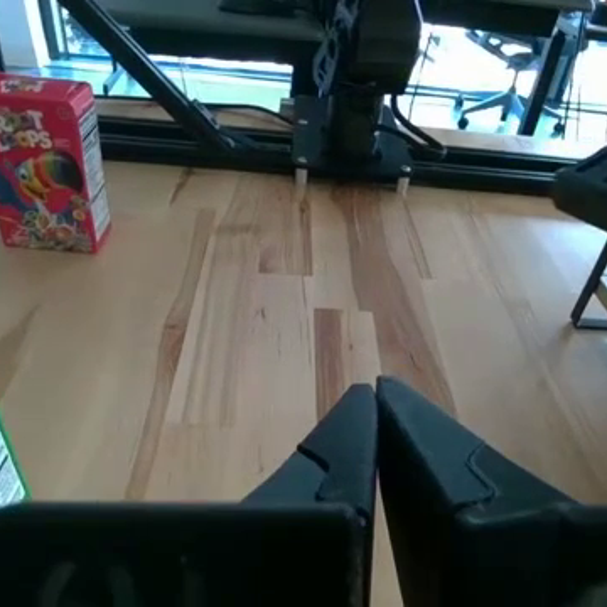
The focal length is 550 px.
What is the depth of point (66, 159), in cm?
38.3
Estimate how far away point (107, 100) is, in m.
0.65
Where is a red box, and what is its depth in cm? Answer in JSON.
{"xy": [32, 118], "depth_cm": 36.3}
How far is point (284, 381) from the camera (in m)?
0.35
